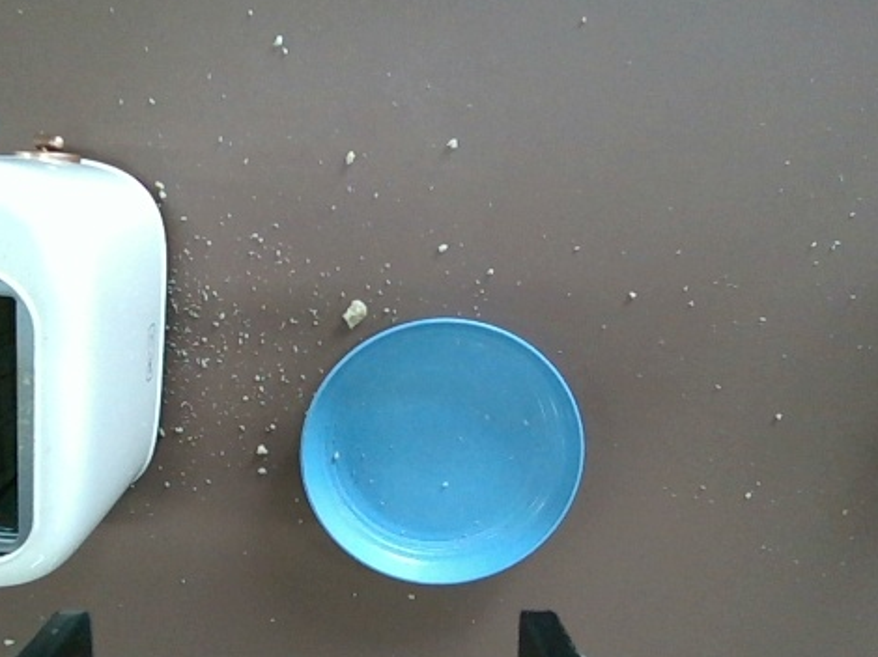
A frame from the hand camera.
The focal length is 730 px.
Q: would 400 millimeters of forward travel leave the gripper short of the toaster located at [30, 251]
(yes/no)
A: No.
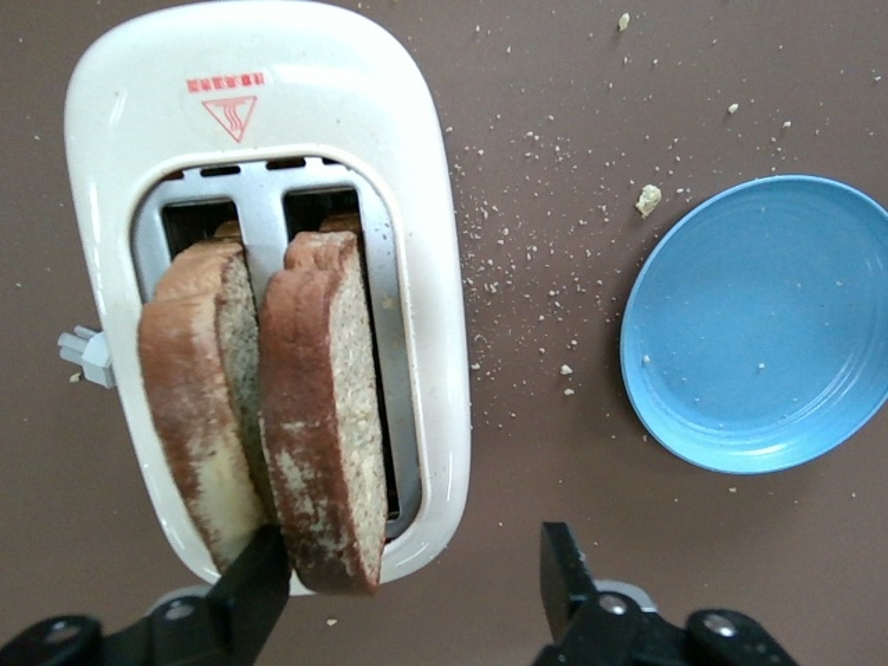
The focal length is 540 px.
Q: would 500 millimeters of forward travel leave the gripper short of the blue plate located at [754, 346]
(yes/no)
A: No.
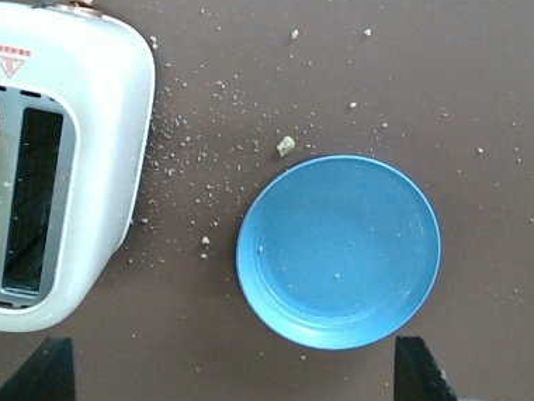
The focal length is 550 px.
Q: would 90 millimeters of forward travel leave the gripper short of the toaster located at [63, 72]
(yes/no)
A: Yes.
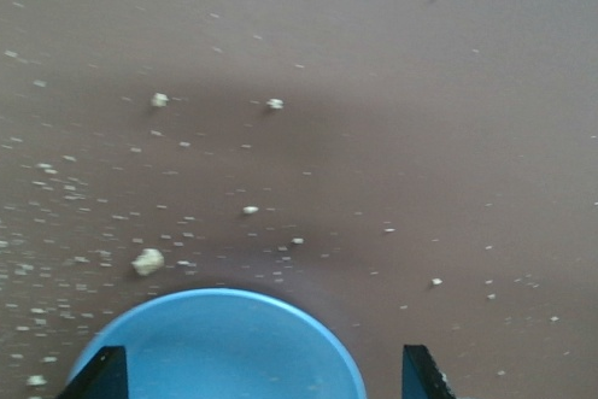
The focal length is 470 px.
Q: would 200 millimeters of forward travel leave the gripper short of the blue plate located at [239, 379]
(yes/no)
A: No.
